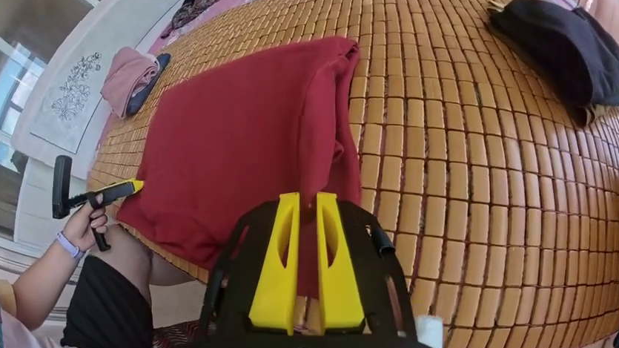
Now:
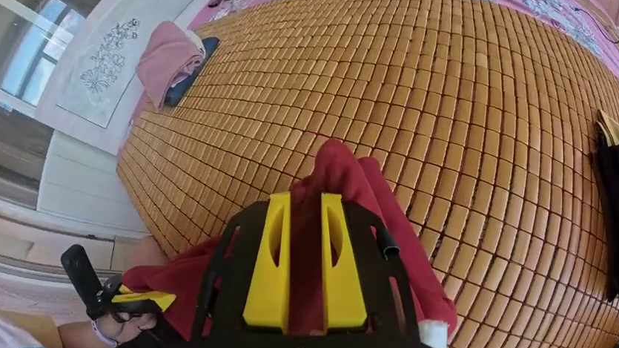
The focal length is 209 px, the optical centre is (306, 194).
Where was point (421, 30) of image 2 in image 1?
[321, 1]
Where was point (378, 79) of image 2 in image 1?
[287, 37]
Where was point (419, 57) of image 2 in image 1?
[318, 16]
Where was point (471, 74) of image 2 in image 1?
[359, 12]
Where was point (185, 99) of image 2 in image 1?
[144, 106]
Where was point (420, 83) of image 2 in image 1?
[318, 28]
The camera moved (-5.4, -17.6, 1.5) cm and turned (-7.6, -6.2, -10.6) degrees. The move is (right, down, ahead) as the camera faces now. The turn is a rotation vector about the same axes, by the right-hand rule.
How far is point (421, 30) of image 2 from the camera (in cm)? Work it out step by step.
Match in image 1: (321, 1)
Lens distortion: too large to triangulate
Depth by eye ≈ 27.6 cm
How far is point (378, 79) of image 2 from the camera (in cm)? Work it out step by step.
Match in image 1: (287, 37)
Lens distortion: too large to triangulate
Depth by eye ≈ 28.9 cm
